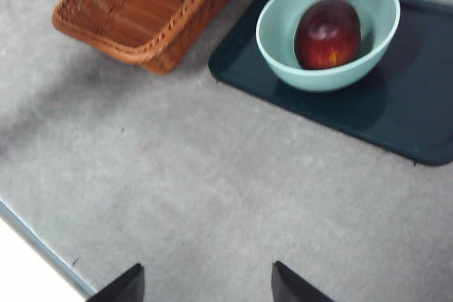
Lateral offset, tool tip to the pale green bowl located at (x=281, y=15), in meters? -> 0.074 m to the right
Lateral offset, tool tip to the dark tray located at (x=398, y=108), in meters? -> 0.170 m to the right
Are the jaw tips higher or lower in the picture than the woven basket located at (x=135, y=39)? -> lower
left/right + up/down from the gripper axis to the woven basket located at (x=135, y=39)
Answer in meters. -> 0.091 m to the left / 0.085 m up
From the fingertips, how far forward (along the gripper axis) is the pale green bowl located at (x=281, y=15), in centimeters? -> 28.7 cm
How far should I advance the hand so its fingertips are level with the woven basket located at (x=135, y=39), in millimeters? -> 397 mm
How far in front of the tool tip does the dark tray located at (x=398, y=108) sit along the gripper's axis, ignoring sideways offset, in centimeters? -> 21.8 cm
